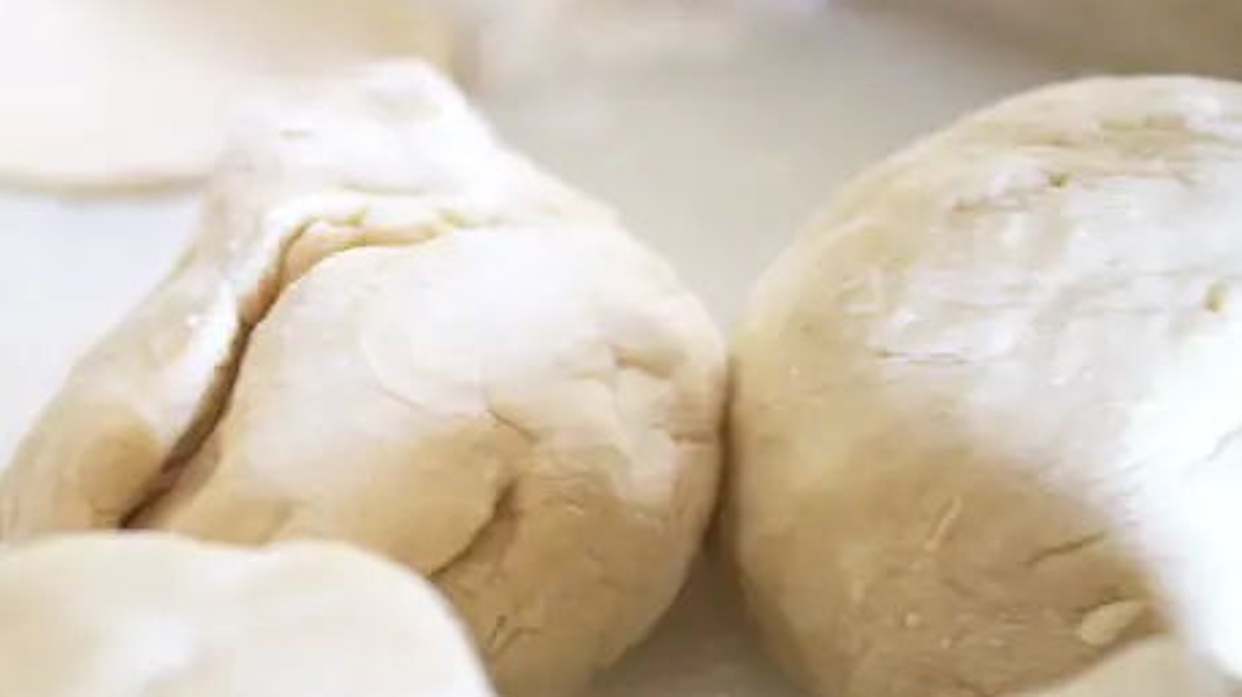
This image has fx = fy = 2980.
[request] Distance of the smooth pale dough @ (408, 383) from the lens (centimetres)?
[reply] roughly 33.5cm
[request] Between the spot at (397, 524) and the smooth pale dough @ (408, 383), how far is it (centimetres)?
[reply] roughly 1.7cm
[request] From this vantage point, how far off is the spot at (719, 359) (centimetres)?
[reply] roughly 35.6cm
